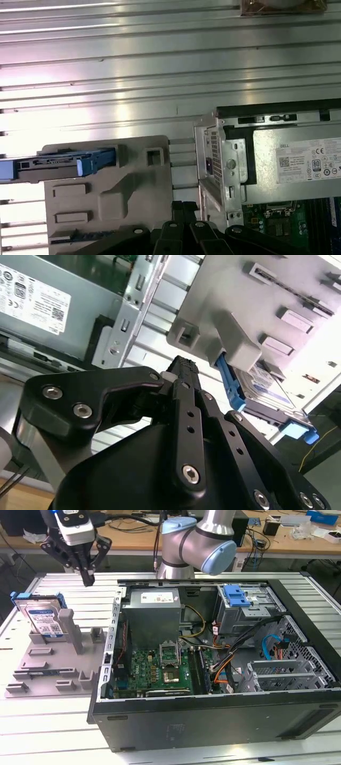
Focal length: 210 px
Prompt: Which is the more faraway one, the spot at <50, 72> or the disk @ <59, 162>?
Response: It would be the spot at <50, 72>.

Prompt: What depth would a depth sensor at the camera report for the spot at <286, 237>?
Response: It's about 35.6 cm away.

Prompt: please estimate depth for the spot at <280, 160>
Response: It's 21.8 cm away.

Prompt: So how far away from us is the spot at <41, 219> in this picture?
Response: Approximately 36.3 cm.

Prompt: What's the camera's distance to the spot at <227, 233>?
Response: Around 10.6 cm.

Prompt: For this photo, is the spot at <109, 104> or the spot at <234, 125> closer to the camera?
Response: It looks like the spot at <234, 125> is nearer.

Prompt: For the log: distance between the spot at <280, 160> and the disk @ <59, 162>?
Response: I get 22.8 cm.

